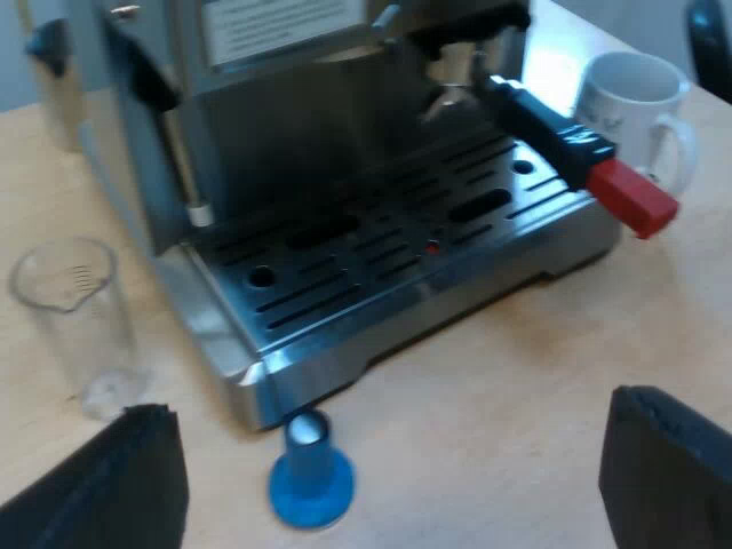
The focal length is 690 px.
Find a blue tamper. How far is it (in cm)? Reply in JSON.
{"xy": [311, 479], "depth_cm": 37.6}
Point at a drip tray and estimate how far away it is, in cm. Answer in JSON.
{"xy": [332, 285], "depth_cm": 44.4}
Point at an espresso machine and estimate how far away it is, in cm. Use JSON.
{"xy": [321, 177], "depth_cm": 50.2}
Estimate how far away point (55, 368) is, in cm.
46.2
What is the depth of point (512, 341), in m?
0.490
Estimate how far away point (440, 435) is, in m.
0.436
